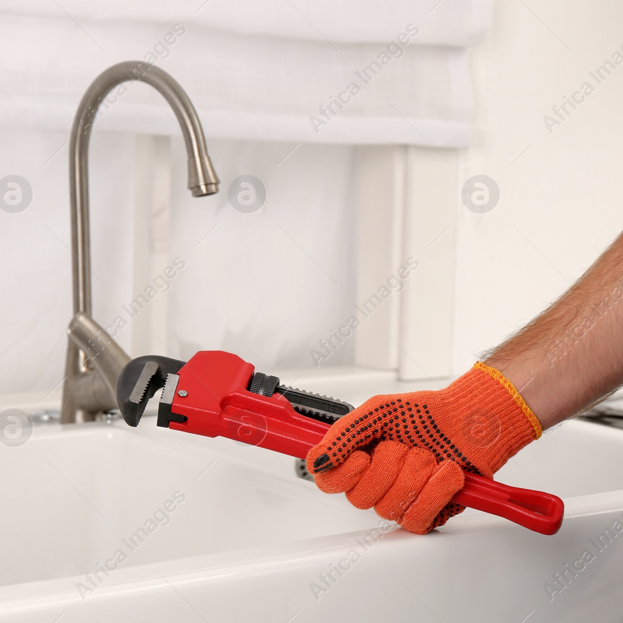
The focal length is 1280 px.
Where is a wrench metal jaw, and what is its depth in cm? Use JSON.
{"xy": [145, 385], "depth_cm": 97.8}
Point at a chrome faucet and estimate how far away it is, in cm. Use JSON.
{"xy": [82, 330], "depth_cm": 125.9}
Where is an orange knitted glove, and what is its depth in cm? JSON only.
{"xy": [424, 448], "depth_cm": 92.0}
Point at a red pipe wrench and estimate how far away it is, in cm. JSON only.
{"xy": [285, 421], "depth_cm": 95.1}
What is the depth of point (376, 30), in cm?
147.5
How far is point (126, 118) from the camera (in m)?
1.337
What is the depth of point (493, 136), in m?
1.639
